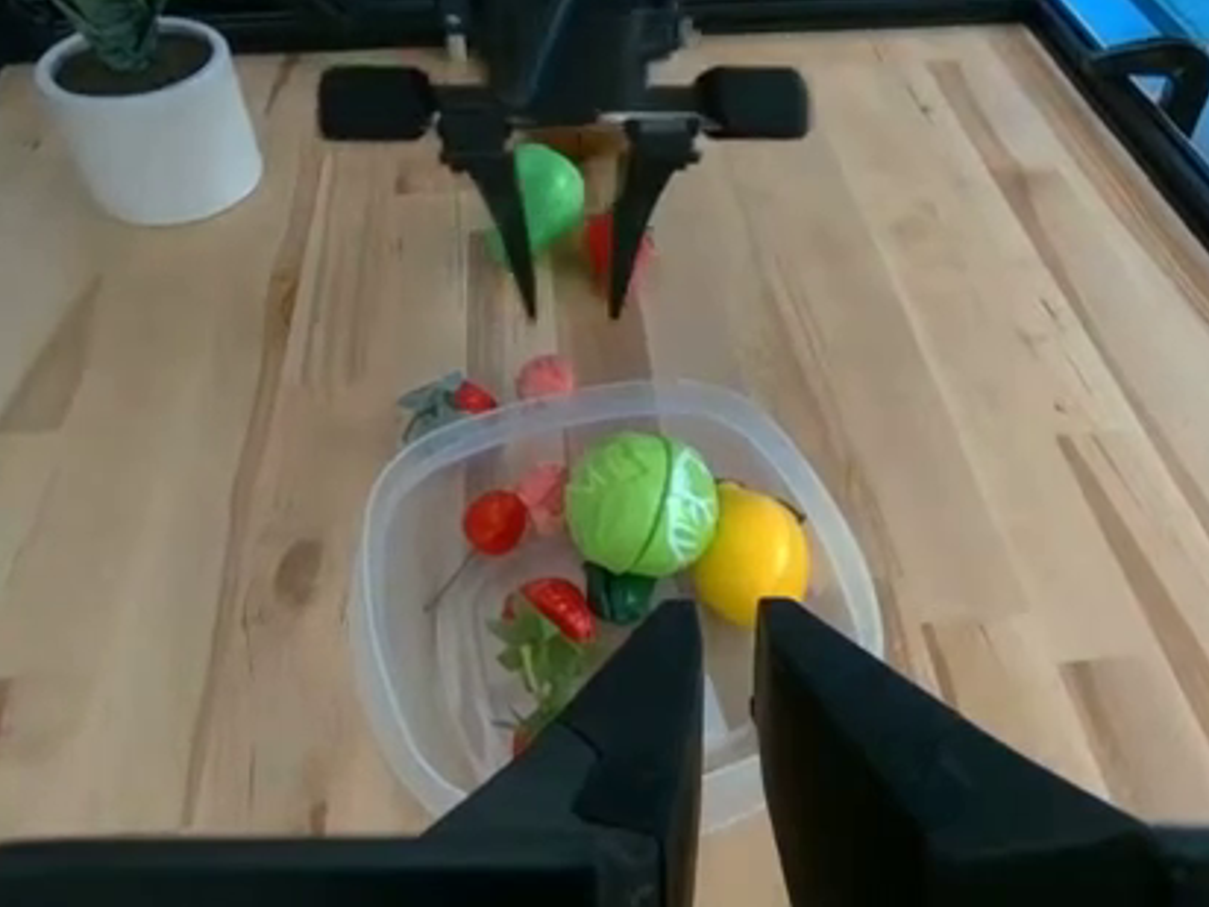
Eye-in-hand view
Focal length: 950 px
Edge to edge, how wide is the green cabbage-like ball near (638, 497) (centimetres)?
Around 5.4 cm.
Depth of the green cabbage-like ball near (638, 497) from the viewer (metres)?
Around 0.331 m.
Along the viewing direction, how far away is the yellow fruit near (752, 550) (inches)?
Around 13.7 in.
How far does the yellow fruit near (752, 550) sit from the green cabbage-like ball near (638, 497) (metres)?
Around 0.050 m.
